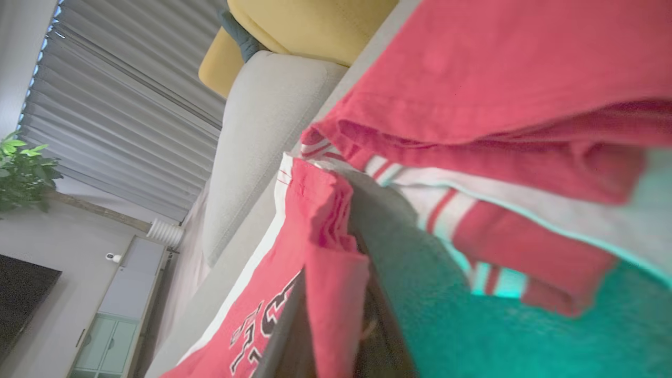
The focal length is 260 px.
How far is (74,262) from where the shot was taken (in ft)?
7.814

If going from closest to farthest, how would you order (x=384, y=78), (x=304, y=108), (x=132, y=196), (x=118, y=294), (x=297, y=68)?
(x=384, y=78) → (x=304, y=108) → (x=297, y=68) → (x=118, y=294) → (x=132, y=196)

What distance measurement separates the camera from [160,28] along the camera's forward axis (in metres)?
2.906

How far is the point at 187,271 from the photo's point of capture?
222.0 cm

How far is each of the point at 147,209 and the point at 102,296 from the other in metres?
1.879

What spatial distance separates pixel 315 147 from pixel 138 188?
14.071 feet

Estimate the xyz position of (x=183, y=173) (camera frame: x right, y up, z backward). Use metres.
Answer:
(-2.109, 0.206, -3.604)

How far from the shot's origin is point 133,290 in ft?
7.199

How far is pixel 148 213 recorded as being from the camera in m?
3.551

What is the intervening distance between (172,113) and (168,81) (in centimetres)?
37.4

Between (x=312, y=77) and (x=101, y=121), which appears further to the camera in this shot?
(x=101, y=121)

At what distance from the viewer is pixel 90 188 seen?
3227 millimetres

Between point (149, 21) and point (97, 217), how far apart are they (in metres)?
2.302

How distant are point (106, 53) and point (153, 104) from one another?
2.109ft

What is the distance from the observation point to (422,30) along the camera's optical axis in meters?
0.122

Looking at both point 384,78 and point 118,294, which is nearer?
point 384,78

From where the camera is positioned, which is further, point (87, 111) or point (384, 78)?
point (87, 111)

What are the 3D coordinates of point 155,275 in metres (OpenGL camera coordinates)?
(-1.778, -0.850, -2.459)

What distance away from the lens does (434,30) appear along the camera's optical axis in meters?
0.118

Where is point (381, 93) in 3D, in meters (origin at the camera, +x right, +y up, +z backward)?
(0.020, 0.041, -0.116)

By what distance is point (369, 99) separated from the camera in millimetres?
118

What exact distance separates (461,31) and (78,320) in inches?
124.69

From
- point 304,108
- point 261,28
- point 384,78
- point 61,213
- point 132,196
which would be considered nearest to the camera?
point 384,78
